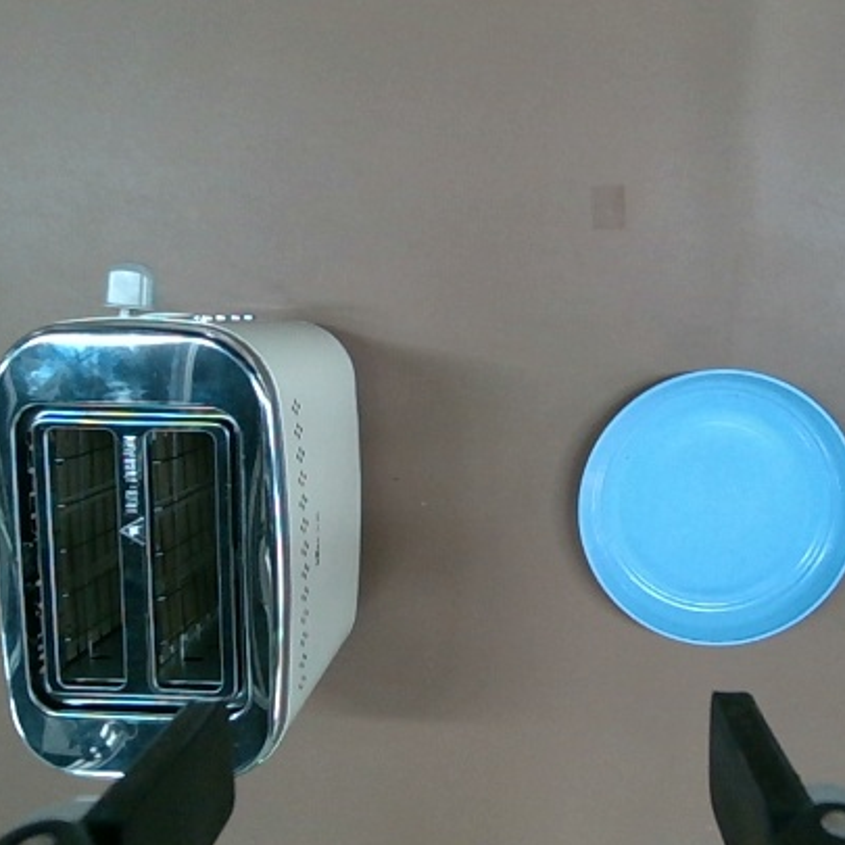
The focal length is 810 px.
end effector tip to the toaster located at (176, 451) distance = 0.325 m
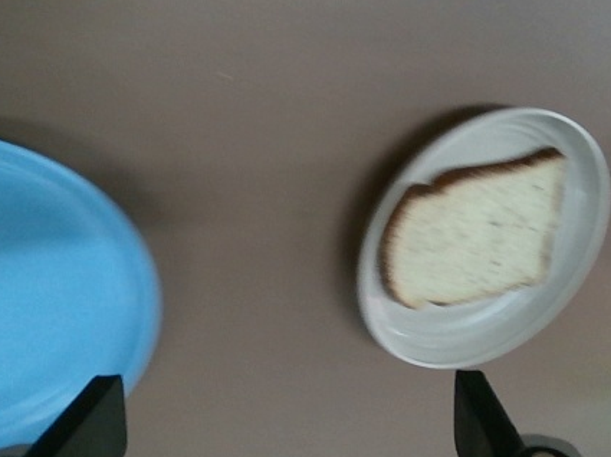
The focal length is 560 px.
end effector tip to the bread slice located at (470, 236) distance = 0.237 m
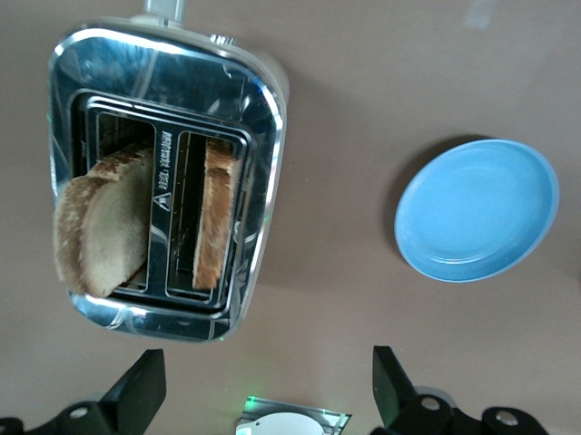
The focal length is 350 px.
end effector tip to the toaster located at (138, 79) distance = 0.175 m
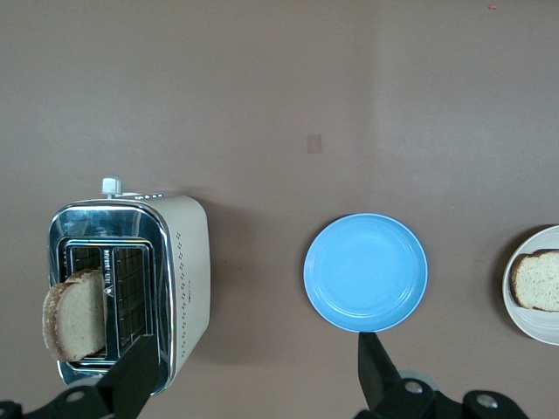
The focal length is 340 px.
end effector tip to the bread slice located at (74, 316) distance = 0.321 m
